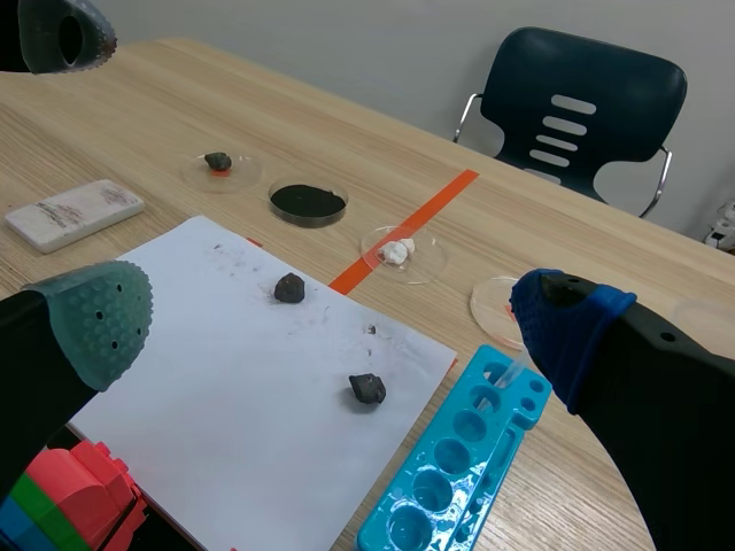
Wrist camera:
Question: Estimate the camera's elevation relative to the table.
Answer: around 29.5cm

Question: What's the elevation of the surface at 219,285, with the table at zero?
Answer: around 0.0cm

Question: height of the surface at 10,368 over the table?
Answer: around 22.6cm

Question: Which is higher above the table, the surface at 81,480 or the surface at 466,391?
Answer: the surface at 466,391

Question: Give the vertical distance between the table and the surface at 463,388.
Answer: around 7.4cm

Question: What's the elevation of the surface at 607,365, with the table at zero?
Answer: around 23.1cm

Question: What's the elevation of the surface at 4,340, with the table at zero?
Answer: around 23.1cm

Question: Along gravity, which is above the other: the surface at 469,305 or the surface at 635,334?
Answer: the surface at 635,334

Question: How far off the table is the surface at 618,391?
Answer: around 23.0cm

